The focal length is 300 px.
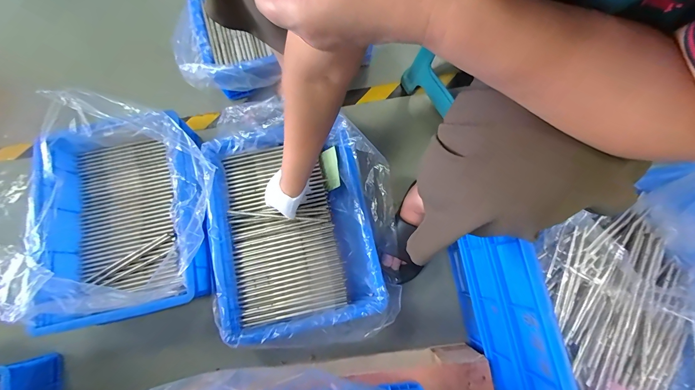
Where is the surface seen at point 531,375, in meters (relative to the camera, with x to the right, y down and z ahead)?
(0.261, 0.258, 0.423)

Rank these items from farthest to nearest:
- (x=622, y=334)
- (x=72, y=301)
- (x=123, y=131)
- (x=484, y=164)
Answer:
1. (x=123, y=131)
2. (x=72, y=301)
3. (x=622, y=334)
4. (x=484, y=164)

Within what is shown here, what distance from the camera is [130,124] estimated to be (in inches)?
24.98

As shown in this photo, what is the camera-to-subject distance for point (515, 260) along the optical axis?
428 millimetres

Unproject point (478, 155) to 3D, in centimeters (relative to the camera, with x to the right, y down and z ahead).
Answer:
(11.8, -3.6, 26.9)

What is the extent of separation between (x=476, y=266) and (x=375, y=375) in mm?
268

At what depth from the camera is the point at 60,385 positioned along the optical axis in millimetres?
615

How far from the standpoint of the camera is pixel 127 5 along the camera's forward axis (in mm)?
1253

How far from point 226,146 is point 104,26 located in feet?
3.584

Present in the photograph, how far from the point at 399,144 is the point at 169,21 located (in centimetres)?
142.1

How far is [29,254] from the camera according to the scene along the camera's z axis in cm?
57.8

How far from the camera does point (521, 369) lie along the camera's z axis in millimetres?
448

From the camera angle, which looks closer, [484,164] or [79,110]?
[484,164]

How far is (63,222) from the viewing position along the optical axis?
2.106 feet

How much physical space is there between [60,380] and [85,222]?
1.089 ft

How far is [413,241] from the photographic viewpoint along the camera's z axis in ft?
1.278

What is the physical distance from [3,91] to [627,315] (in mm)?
1652

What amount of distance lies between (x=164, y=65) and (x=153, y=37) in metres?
0.139

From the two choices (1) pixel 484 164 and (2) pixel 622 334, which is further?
(2) pixel 622 334

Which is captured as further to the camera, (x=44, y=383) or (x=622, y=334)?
(x=44, y=383)

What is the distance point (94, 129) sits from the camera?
2.089ft

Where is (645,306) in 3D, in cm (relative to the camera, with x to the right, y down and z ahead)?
(42.6, 15.9, 42.4)

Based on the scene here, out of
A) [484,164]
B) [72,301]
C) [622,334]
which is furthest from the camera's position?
[72,301]
